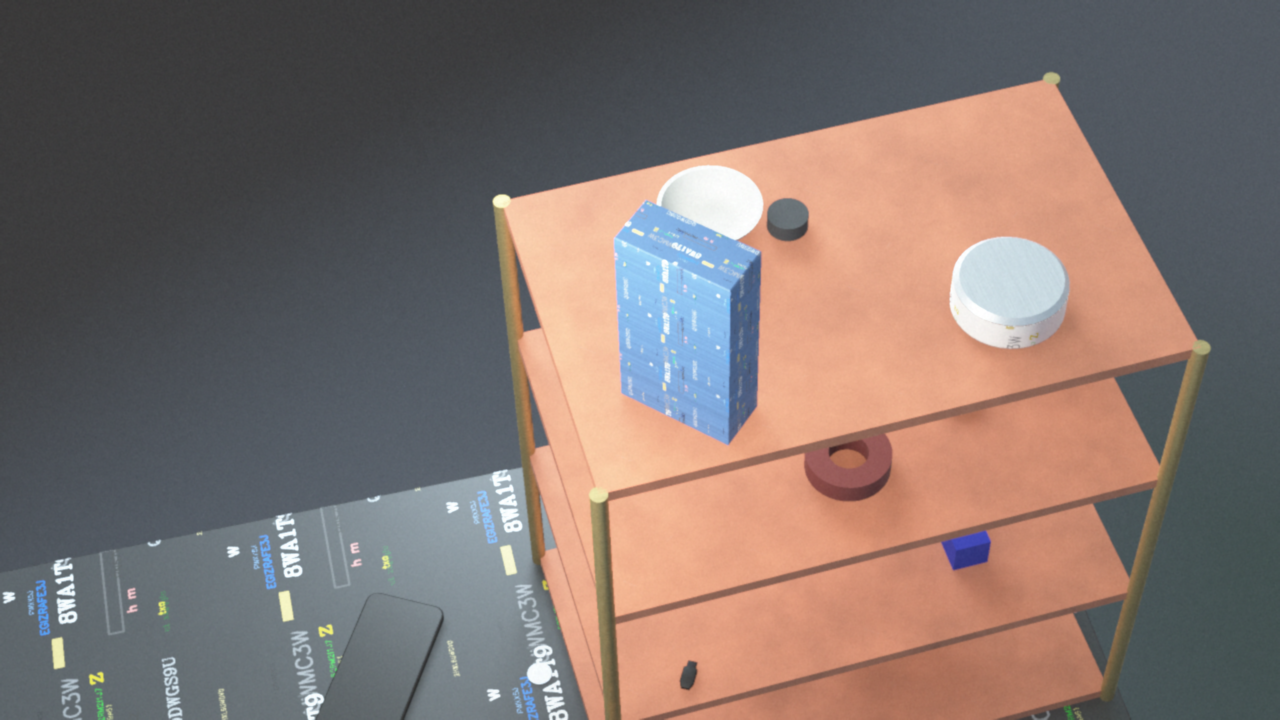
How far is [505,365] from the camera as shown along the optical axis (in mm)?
3365

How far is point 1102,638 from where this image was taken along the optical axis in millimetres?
3058

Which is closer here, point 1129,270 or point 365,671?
point 1129,270

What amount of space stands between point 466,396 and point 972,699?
1400 mm

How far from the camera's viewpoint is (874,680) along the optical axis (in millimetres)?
2083

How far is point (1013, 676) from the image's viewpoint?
2.082 meters

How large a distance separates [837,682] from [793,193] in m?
0.519

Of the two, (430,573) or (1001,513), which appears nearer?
(1001,513)

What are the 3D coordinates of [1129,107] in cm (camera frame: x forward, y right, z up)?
(365.7, 77.8, 40.1)

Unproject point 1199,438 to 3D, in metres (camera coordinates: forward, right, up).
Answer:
(3.255, 0.792, -0.111)

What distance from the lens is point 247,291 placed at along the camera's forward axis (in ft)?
11.363

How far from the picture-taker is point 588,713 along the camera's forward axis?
206.9cm

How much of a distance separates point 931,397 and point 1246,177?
2.058m

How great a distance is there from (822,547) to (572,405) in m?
0.249

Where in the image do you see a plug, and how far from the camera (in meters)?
(688, 675), 1.895 meters

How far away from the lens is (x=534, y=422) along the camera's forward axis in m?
3.300

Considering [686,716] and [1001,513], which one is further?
[686,716]

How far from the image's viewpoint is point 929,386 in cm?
166.6
